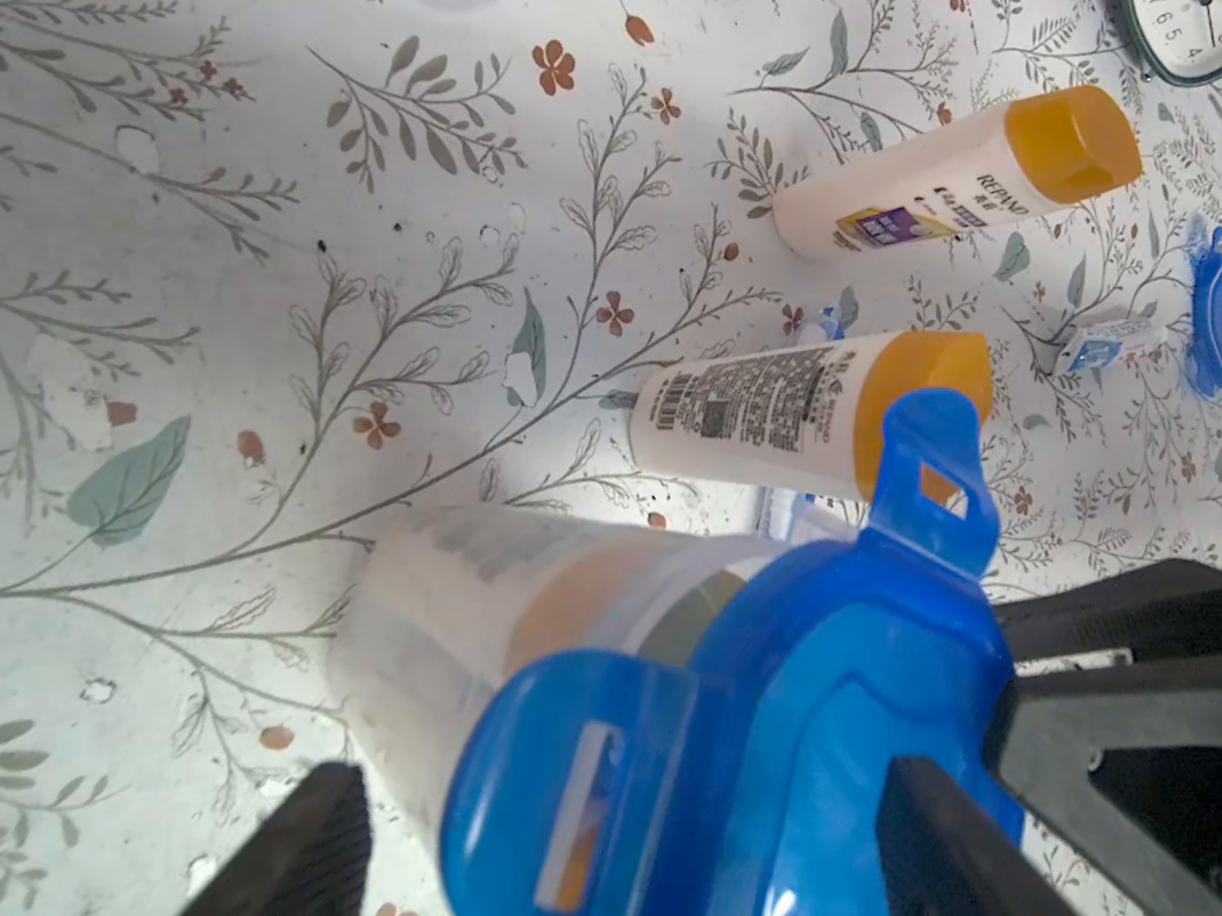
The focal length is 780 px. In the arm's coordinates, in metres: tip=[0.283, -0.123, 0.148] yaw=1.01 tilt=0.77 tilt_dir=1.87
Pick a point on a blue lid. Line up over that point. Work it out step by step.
Blue lid: pixel (663, 877)
Where the gripper would land: (642, 799)
Error right in the picture ~ 0.002 m
Error up in the picture ~ -0.009 m
Picture right, in the arm's axes = (cos(yaw), sin(yaw)) = (cos(1.01), sin(1.01)) = (0.532, 0.847)
Picture up, in the arm's axes = (-sin(yaw), cos(yaw)) = (-0.847, 0.532)
Move = error right * picture right + error up * picture up = 0.002 * (0.532, 0.847) + (-0.009) * (-0.847, 0.532) = (0.009, -0.003) m
New position = tip + move = (0.283, -0.123) + (0.009, -0.003) = (0.292, -0.126) m
Length of the move = sqrt(0.009**2 + (-0.003)**2) = 0.009 m
Lined up to begin with (within 0.02 m)? 0.009 < 0.02, so yes
